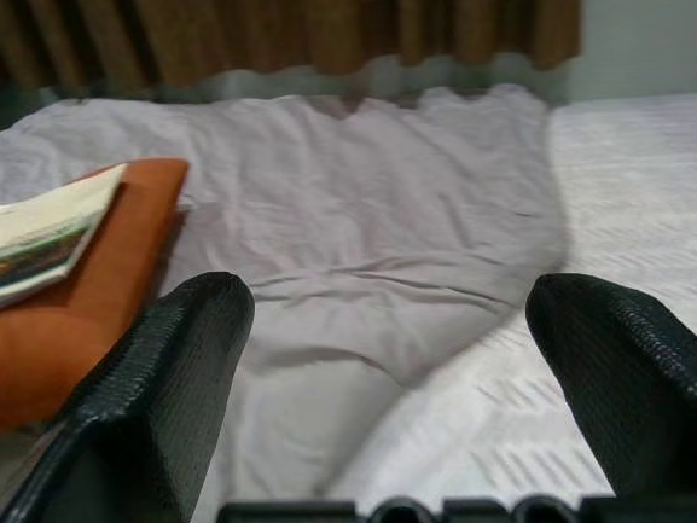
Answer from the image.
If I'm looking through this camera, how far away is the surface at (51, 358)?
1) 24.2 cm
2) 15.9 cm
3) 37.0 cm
3
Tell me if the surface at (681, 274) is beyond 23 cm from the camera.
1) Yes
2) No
1
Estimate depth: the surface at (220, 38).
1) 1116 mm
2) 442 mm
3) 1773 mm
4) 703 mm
1
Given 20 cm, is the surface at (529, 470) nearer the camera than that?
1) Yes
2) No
2
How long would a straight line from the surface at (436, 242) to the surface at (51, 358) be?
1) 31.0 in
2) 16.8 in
2
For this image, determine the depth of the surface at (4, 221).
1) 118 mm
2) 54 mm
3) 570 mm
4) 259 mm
3
